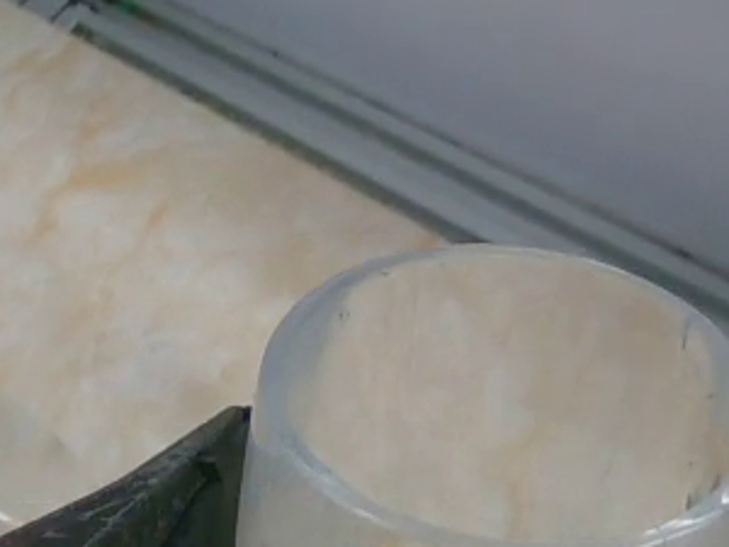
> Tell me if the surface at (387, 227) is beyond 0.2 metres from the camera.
Yes
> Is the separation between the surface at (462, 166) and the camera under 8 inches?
No
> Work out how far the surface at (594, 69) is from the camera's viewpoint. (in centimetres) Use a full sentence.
The surface at (594, 69) is at a depth of 35.4 centimetres.
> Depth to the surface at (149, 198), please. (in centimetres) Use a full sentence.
The distance between the lens and the surface at (149, 198) is 47.6 centimetres.
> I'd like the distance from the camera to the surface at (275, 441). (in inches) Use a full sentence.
The surface at (275, 441) has a depth from the camera of 4.4 inches.
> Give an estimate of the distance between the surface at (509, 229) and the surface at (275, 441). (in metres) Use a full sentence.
The distance from the surface at (509, 229) to the surface at (275, 441) is 0.309 metres.
